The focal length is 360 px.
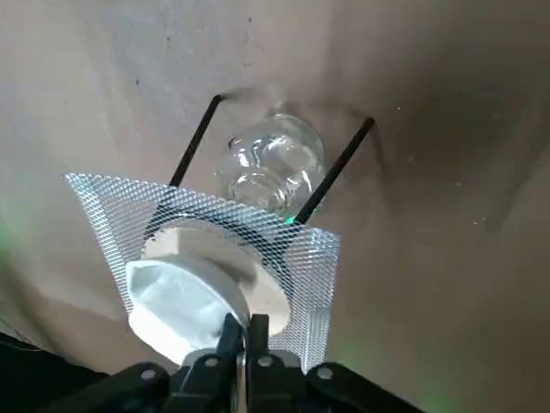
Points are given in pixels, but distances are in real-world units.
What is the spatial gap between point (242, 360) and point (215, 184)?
211 millimetres

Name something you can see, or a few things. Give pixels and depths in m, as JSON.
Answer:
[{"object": "cup", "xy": [181, 306], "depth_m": 0.157}]

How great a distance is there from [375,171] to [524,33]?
0.367 feet

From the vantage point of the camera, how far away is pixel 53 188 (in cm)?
40.1

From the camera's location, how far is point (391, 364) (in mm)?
403

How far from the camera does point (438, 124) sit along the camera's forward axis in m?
0.222

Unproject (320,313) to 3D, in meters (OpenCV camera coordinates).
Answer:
(0.021, 0.049, 0.165)

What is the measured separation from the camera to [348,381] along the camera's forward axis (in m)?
0.097

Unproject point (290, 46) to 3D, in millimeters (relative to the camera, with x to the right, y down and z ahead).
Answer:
(9, -98, 220)

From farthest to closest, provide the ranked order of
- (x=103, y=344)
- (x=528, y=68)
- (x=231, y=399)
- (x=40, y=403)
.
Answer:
(x=40, y=403) → (x=103, y=344) → (x=528, y=68) → (x=231, y=399)

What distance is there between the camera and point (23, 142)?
14.48 inches

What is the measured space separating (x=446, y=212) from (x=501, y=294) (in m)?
0.094

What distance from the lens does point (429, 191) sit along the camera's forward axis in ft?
0.829

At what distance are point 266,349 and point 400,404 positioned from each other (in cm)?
4.5

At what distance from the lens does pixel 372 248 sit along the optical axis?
0.997 ft

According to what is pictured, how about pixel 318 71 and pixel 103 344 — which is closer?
pixel 318 71

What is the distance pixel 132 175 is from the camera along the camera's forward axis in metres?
0.343

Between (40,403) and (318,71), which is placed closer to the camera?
(318,71)
